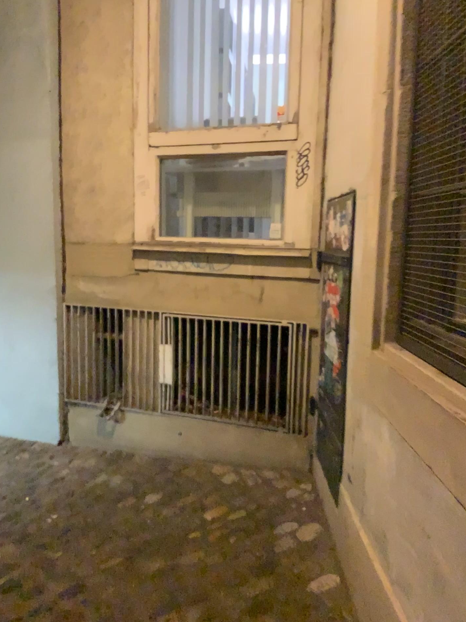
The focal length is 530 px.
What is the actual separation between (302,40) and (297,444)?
2022 millimetres

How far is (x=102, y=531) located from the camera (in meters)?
2.34

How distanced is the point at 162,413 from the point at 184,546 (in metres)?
1.00

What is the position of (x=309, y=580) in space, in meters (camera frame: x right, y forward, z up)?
(0.28, 1.93, -0.98)

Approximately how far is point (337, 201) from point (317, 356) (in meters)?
0.78

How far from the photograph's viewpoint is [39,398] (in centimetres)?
342

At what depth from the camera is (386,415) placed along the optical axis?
1.52 metres

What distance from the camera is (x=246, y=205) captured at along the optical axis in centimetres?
288

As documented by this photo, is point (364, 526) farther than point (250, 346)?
No

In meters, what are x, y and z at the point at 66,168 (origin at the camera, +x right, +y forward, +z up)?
(-0.98, 3.07, 0.83)

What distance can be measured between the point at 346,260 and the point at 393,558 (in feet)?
3.53

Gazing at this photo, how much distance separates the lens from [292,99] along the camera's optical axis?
2560mm

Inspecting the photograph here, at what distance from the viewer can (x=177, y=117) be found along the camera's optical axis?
3.07 m

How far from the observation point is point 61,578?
2026 mm

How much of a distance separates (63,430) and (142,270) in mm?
1188

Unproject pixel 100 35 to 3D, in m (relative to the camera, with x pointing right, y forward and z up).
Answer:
(-0.74, 2.92, 1.54)

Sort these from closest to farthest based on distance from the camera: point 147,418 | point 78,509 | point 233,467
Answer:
point 78,509, point 233,467, point 147,418

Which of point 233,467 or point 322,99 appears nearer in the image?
point 322,99

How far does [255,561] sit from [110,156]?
7.27ft

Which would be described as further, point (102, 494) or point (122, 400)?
point (122, 400)

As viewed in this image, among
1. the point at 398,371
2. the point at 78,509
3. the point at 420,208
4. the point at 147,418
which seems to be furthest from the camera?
the point at 147,418

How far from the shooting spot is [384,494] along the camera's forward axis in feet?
4.99

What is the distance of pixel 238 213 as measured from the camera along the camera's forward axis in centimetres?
288
